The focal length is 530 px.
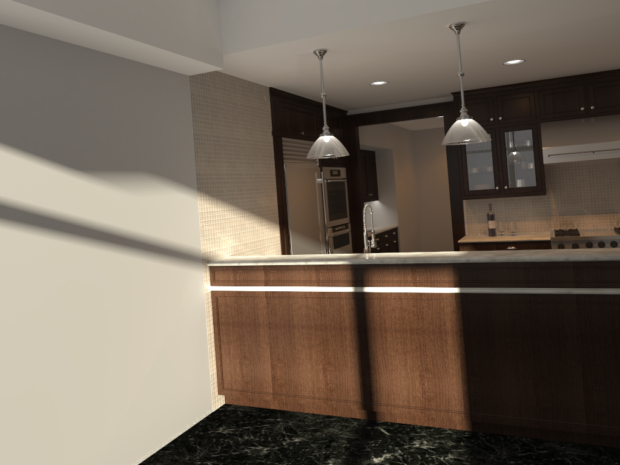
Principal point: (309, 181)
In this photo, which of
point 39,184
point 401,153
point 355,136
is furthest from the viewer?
point 401,153

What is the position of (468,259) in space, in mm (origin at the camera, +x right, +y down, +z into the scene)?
(960, 468, 3230)

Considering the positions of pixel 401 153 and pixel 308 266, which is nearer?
pixel 308 266

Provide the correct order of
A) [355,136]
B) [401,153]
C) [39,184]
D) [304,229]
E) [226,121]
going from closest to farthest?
[39,184]
[226,121]
[304,229]
[355,136]
[401,153]

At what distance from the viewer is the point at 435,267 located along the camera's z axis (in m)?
3.33

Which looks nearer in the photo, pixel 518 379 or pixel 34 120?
pixel 34 120

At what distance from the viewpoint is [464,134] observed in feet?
11.1

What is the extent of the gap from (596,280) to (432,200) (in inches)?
284

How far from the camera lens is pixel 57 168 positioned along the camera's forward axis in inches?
112

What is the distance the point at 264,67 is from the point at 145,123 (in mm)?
1216

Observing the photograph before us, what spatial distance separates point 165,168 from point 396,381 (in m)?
2.08

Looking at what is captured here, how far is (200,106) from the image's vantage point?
4.07 m

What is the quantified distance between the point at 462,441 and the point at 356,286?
111 centimetres

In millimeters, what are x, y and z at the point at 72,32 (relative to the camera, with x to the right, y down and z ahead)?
(-1252, -787, 2824)

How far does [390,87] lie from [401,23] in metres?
2.20

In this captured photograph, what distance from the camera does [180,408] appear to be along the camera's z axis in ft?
11.8

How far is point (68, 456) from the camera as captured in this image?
2.78 metres

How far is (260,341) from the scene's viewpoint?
3859mm

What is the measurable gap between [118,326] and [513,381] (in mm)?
2356

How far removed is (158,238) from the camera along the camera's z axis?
3532 millimetres

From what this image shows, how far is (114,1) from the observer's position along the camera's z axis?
290 cm

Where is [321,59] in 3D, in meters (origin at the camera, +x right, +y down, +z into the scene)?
(0.09, -0.90, 3.92)

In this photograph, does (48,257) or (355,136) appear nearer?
(48,257)
